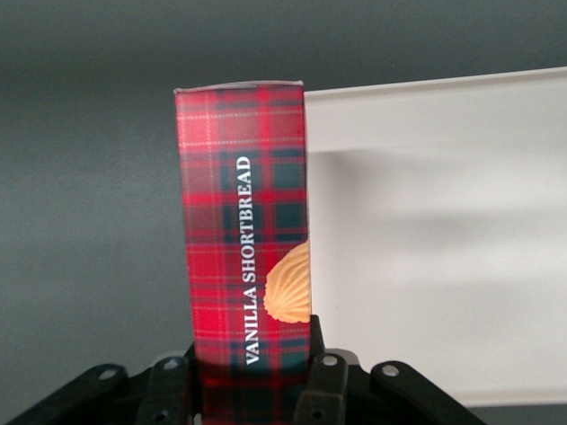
### Between the red cookie box @ [244, 249] and the spot at pixel [516, 146], what's the distance?
[A] 15.4 inches
[B] 7.0 inches
[C] 10.4 inches
[D] 4.7 inches
[C]

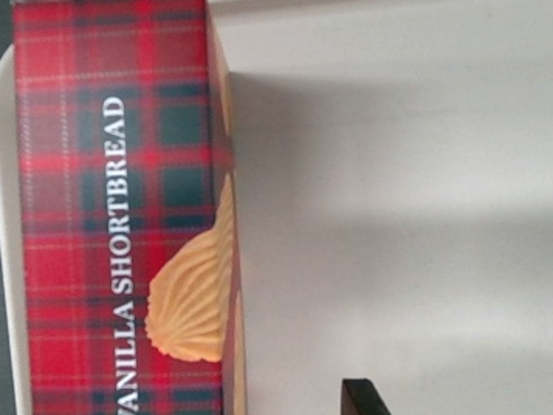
### Between the spot at pixel [146, 392] and the cream-beige tray @ [451, 277], what's the distance?
[A] 5.3 inches
[B] 3.6 inches
[A]

